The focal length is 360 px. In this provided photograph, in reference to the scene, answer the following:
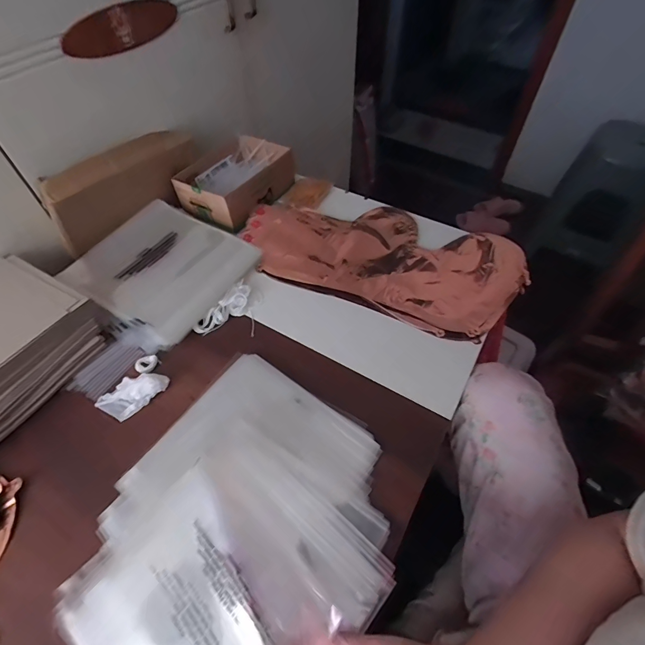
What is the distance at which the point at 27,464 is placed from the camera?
40.4 cm

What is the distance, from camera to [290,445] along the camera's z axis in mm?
403

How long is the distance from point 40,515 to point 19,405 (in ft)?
0.431

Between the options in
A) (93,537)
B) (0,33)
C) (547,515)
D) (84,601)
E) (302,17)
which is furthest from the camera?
(302,17)

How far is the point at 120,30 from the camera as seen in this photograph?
50.5cm

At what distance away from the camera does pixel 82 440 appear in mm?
422

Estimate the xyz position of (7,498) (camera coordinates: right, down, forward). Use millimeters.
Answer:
(-331, 185, 384)

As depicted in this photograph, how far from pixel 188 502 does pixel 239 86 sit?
0.735 meters

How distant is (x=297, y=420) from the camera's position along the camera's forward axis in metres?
0.423

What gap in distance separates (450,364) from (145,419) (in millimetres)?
410

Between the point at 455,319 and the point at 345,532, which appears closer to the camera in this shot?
the point at 345,532

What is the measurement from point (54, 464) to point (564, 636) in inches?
19.80

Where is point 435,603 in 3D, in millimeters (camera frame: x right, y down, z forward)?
(171, 425, 553)

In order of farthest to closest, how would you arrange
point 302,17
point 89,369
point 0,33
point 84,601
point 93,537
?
point 302,17, point 0,33, point 89,369, point 93,537, point 84,601

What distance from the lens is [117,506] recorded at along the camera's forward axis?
14.95 inches

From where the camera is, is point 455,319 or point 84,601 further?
point 455,319

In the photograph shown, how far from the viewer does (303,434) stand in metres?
0.413

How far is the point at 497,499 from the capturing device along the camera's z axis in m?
0.436

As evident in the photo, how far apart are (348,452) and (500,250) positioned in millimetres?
427

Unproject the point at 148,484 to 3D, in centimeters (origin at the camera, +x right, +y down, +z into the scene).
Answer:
(-18.5, 17.1, 38.6)

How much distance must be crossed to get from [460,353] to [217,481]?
0.351 metres

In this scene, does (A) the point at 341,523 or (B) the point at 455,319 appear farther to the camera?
(B) the point at 455,319

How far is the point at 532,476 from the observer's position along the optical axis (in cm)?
41.4
